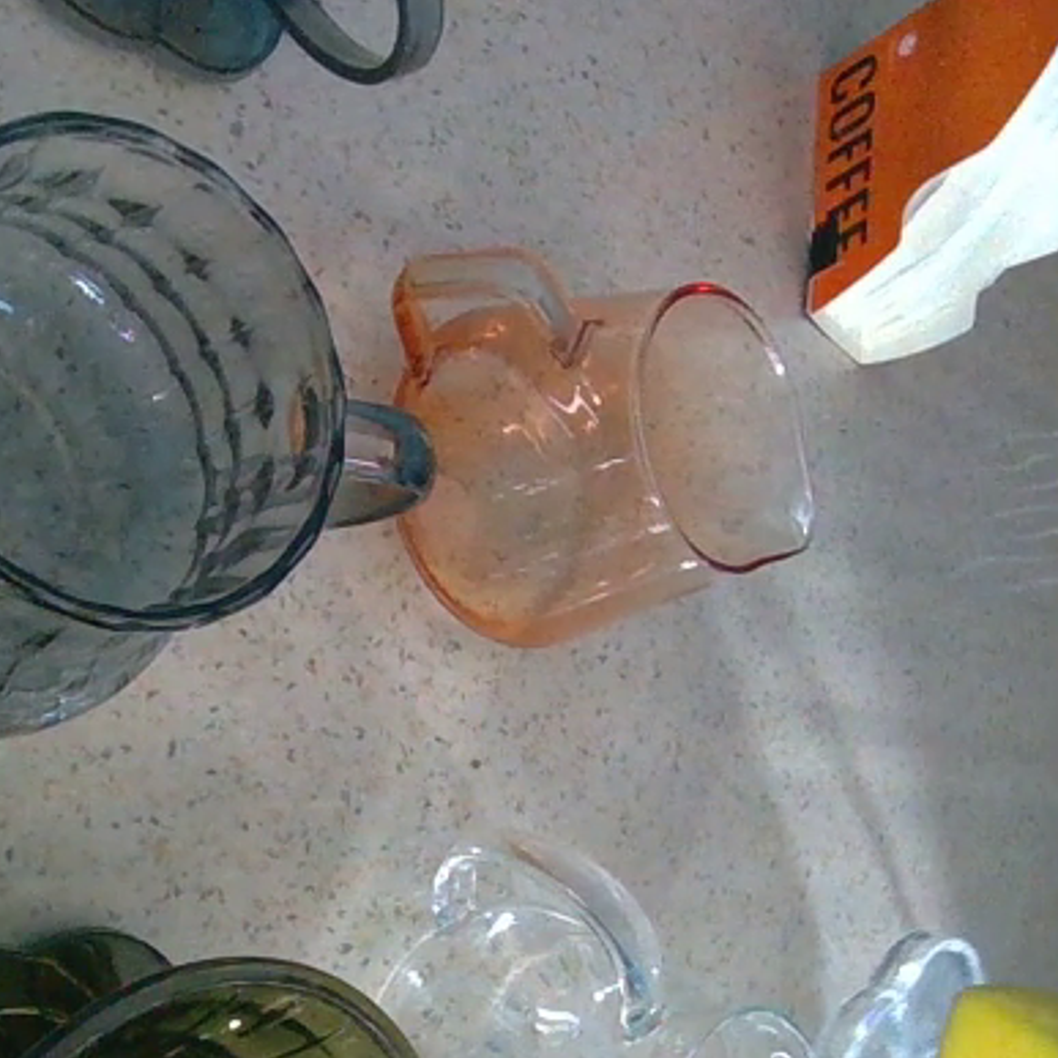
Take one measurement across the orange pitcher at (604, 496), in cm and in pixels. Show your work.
True size ≈ 8.5 cm
Opposite edges: (600, 299), (608, 621)
Apparent size = √((608 − 600)² + (621 − 299)²) = 322 px
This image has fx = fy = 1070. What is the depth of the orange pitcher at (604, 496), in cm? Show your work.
Depth = focal length × true size / apparent size = 1070 × 8.5 / 322 = 28.2 cm
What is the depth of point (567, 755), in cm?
35.6
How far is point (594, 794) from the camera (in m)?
0.364
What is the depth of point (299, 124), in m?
0.299
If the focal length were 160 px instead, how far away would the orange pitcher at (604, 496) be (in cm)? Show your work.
Depth = focal length × true size / apparent size = 160 × 8.5 / 322 = 4.2 cm
